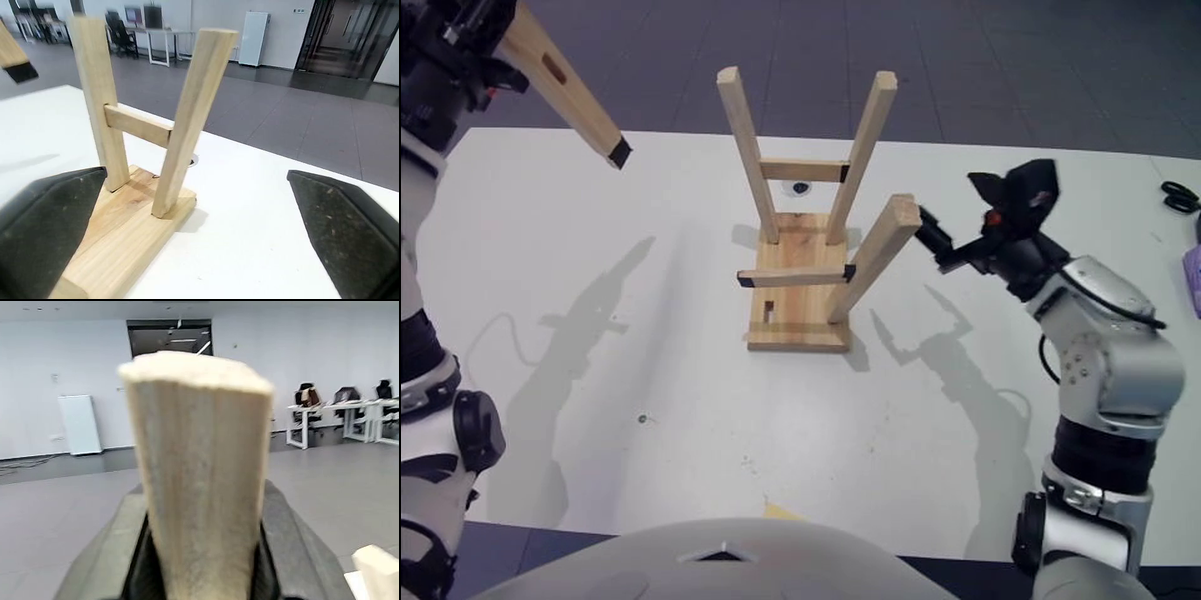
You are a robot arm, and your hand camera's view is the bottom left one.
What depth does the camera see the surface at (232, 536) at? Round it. It's about 6 centimeters away.
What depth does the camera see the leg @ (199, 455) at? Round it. It's about 5 centimeters away.
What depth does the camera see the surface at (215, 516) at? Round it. It's about 6 centimeters away.
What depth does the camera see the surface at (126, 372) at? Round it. It's about 5 centimeters away.
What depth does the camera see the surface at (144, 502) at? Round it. It's about 7 centimeters away.
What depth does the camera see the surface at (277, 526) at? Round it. It's about 6 centimeters away.
